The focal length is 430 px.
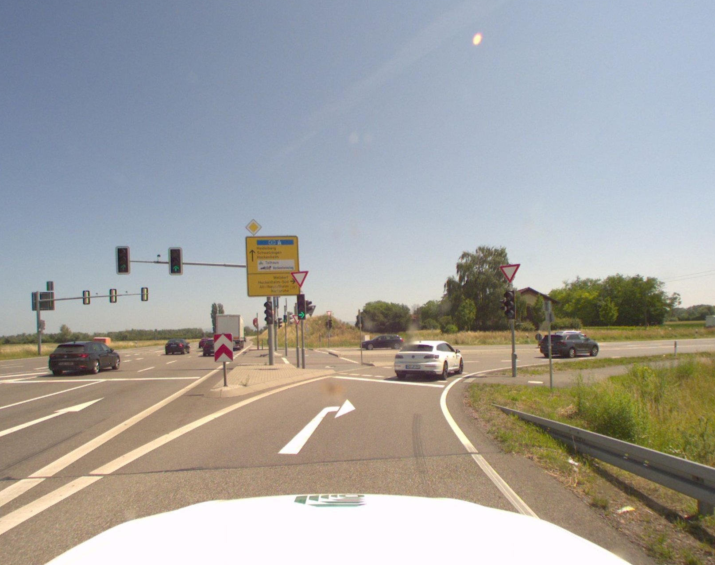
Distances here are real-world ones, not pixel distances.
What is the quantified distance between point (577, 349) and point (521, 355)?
136 inches

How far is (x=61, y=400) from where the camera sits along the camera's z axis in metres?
10.2

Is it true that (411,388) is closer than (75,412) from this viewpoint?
No

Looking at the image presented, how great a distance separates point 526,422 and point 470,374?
36.3 feet

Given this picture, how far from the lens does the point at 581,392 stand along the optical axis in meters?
9.33

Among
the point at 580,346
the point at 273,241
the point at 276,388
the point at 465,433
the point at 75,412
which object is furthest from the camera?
the point at 580,346

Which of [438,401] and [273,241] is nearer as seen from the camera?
[438,401]

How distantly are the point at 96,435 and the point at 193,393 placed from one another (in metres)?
4.96

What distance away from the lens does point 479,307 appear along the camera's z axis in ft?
248

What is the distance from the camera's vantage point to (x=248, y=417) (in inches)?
310

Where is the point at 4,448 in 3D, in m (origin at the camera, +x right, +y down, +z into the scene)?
(-5.12, 2.35, 5.62)

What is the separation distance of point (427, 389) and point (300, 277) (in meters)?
8.95

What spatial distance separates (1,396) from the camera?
35.6 ft

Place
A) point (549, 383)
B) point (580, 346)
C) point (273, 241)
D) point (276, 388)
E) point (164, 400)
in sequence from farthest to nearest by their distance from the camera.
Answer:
point (580, 346), point (273, 241), point (549, 383), point (276, 388), point (164, 400)

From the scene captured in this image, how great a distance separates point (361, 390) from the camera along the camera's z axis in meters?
12.2

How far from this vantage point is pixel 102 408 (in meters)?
8.88

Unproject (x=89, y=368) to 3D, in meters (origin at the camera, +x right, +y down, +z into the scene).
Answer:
(-11.39, 3.54, 17.10)

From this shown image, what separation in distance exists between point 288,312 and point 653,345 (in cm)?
3348

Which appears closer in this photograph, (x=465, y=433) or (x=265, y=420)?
(x=465, y=433)

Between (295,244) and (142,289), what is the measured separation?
26.7 metres

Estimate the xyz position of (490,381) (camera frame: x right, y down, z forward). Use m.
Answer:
(4.52, 3.39, 14.84)

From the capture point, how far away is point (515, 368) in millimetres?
21275

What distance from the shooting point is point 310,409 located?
340 inches
